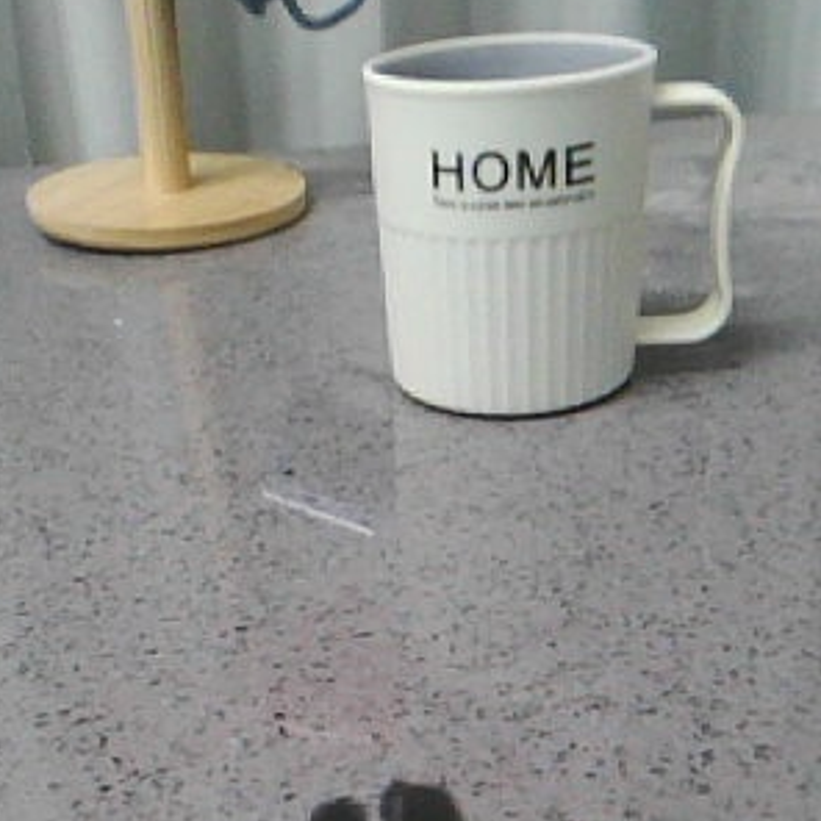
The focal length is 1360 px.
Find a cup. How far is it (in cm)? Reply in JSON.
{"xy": [511, 137], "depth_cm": 36.3}
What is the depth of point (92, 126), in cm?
76.0
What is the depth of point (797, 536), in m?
0.333
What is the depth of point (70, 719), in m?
0.281
